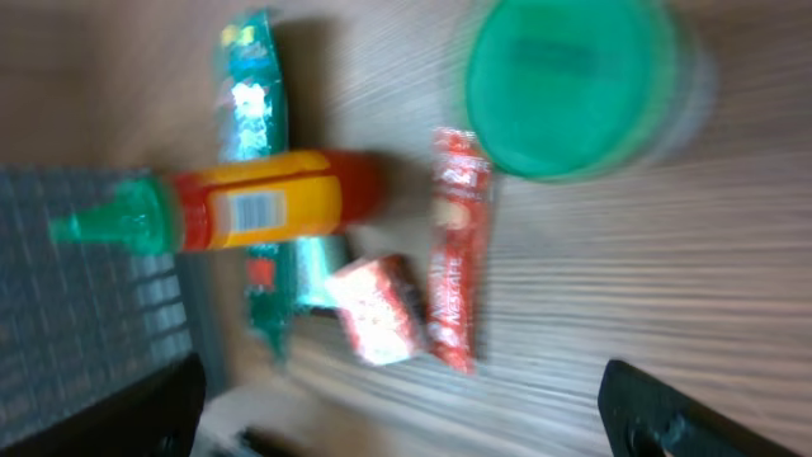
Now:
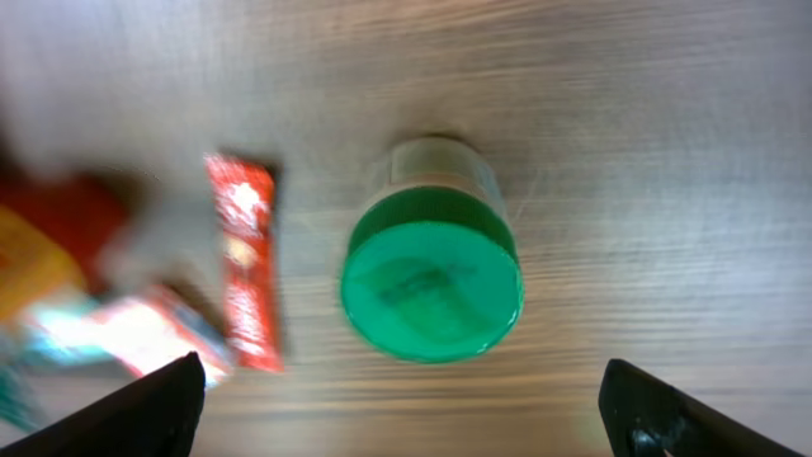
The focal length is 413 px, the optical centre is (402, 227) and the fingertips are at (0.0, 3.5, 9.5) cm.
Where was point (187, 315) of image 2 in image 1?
[402, 285]
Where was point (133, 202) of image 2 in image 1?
[392, 182]
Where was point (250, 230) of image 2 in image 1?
[468, 190]
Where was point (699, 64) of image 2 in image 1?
out of view
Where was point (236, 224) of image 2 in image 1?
[456, 186]
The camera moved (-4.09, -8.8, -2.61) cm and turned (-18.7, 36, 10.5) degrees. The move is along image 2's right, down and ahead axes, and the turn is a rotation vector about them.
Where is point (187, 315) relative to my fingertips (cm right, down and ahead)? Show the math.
Match in image 1: (402, 285)
Lens distortion: small
Corrected for the turn = (402, 285) rotated by (18.7, -36, -10.5) degrees = (100, 170)
Parallax in y = 170 - 315 = -145 px
Pixels from centre = 170 - 227 = -57 px
Depth = (focal length × move down - pixels from centre × move ahead) / parallax = (413 × (-8.8) - (-57) × (-2.61)) / (-145) = (-3634.4 - 148.77) / (-145) = -3783.17 / (-145) = 26.1 cm
Right of the camera = (x - centre x) × depth / focal length = (187 - 402) × 26.1 / 413 = -13.6 cm
Down from the camera = (y - centre y) × depth / focal length = (315 - 227) × 26.1 / 413 = 5.6 cm
From the fingertips = (right, down, depth) - fingertips = (-13.6, 5.6, 26.1) - (0.0, 3.5, 9.5) = (-13.6, 2.1, 16.6) cm
Would closing now pinch that exact spot? no
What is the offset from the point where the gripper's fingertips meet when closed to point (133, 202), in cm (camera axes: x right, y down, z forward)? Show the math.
Match in image 1: (392, 182)
Lens distortion: small
Corrected for the turn = (392, 182) rotated by (18.7, -36, -10.5) degrees = (35, 30)
Parallax in y = 30 - 202 = -172 px
Pixels from centre = 30 - 227 = -197 px
Depth = (focal length × move down - pixels from centre × move ahead) / parallax = (413 × (-8.8) - (-197) × (-2.61)) / (-172) = (-3634.4 - 514.17) / (-172) = -4148.57 / (-172) = 24.1 cm
Right of the camera = (x - centre x) × depth / focal length = (133 - 402) × 24.1 / 413 = -15.7 cm
Down from the camera = (y - centre y) × depth / focal length = (202 - 227) × 24.1 / 413 = -1.5 cm
From the fingertips = (right, down, depth) - fingertips = (-15.7, -1.5, 24.1) - (0.0, 3.5, 9.5) = (-15.7, -5.0, 14.6) cm
Would closing now pinch that exact spot? no
